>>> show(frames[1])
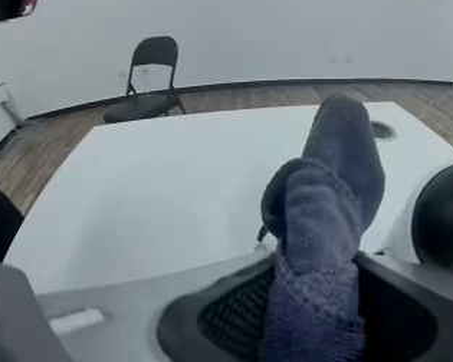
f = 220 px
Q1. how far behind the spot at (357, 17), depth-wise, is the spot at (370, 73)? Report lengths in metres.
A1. Around 0.40 m deeper.

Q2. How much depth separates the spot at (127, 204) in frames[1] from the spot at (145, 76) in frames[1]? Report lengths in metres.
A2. It's 2.18 m deeper.

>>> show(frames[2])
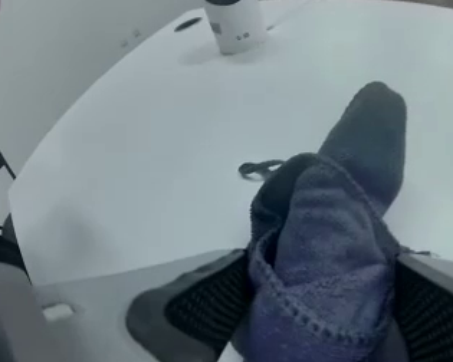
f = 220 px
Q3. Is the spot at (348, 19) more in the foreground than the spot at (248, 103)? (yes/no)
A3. no

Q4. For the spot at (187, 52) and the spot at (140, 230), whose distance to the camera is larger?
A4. The spot at (187, 52) is more distant.

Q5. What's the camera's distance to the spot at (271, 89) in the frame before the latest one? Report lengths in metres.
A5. It's roughly 2.34 m from the lens.

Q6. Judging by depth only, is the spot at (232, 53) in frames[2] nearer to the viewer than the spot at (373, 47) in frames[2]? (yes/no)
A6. no

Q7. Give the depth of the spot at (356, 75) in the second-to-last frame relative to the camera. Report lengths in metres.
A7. About 2.15 m from the camera.

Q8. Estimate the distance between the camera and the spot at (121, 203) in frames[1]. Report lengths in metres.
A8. 0.24 m, roughly.

